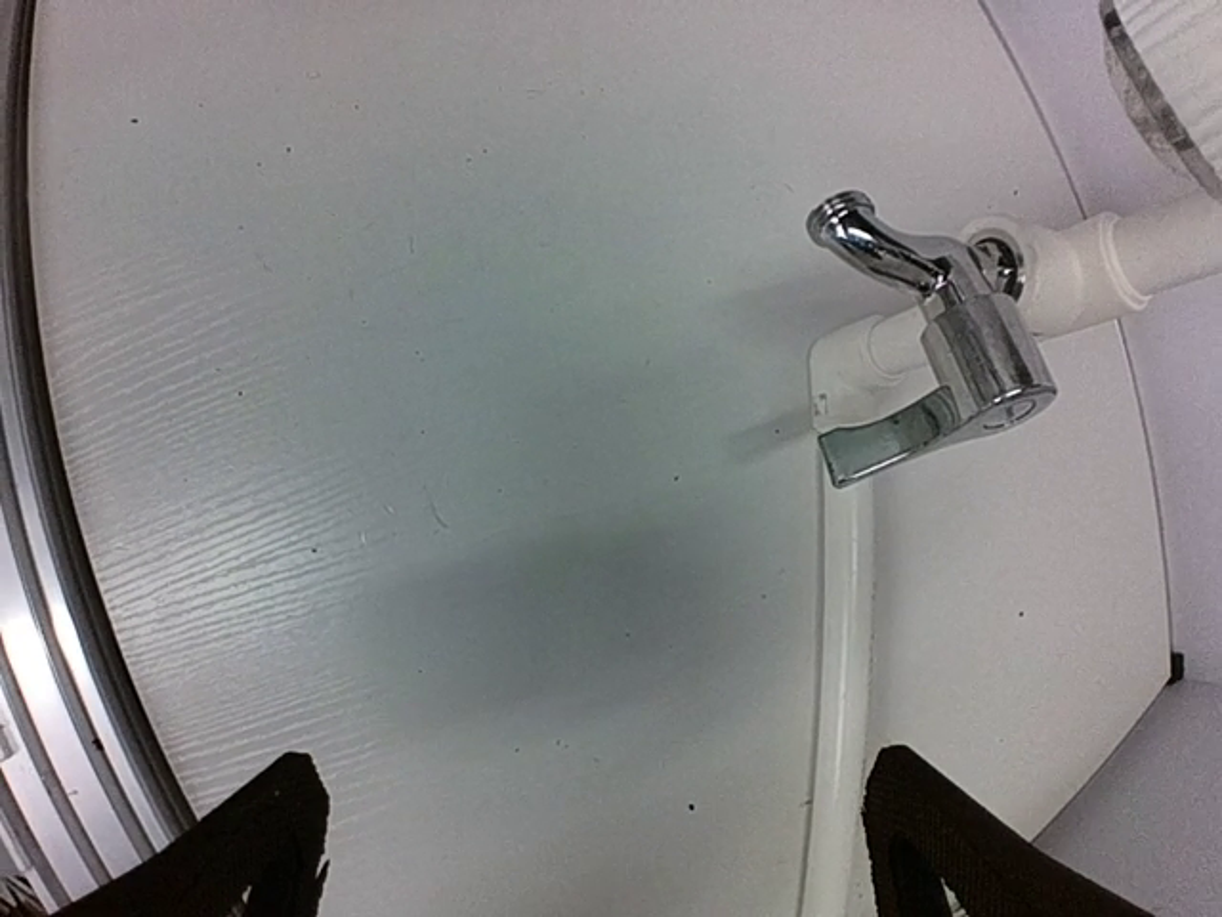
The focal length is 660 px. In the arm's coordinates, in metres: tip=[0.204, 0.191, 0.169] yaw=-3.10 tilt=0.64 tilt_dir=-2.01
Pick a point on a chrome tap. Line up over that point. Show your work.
Chrome tap: at (936, 323)
Going straight down, the gripper lands at: (463, 629)
Gap right in the image: about 0.098 m
Gap up in the image: about 0.091 m
Image right, in the arm's axes = (cos(yaw), sin(yaw)) = (cos(-3.10), sin(-3.10)) = (-0.999, -0.042)
Image up, in the arm's axes = (-sin(yaw), cos(yaw)) = (0.042, -0.999)
Move = gap right * image right + gap up * image up = 0.098 * (-0.999, -0.042) + 0.091 * (0.042, -0.999) = (-0.094, -0.095) m
Target = tip + move = (0.204, 0.191) + (-0.094, -0.095) = (0.110, 0.096) m
Length of the move = sqrt((-0.094)^2 + (-0.095)^2) = 0.134 m
Lined up before the move (within 0.02 m)? 0.134 >= 0.02, so no
